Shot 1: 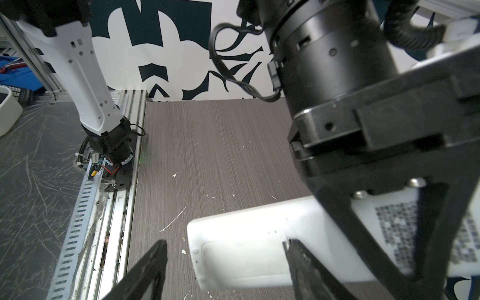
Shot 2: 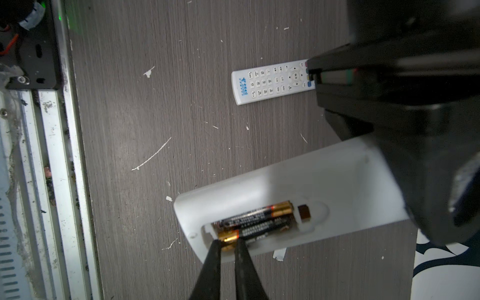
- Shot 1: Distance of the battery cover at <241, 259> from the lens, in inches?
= 4
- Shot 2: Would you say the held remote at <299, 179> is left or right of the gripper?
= right
